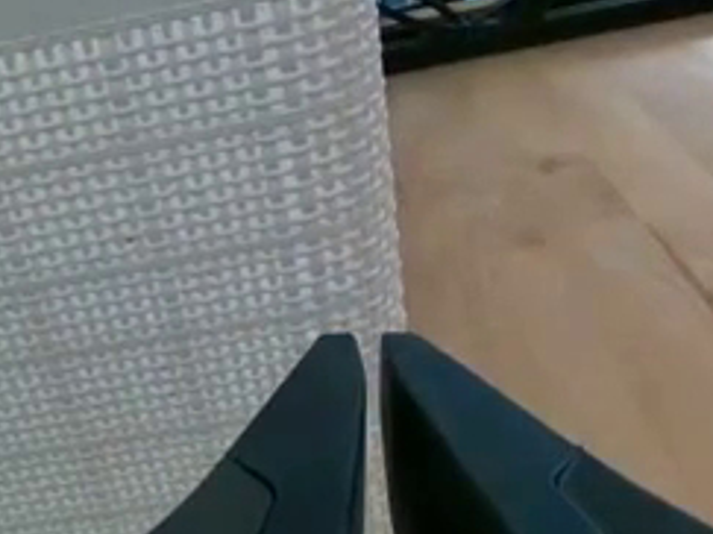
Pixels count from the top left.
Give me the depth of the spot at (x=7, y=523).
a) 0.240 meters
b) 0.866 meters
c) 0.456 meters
a)
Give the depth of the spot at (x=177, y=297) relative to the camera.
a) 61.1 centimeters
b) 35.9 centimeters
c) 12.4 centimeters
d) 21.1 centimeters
d)
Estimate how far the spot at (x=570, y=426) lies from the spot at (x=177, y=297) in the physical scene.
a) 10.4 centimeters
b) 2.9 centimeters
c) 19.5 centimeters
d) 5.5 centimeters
c)
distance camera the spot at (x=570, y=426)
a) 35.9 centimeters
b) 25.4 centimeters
a)
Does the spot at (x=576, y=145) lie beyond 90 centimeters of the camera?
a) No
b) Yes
a)
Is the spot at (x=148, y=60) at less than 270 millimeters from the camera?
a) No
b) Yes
b)
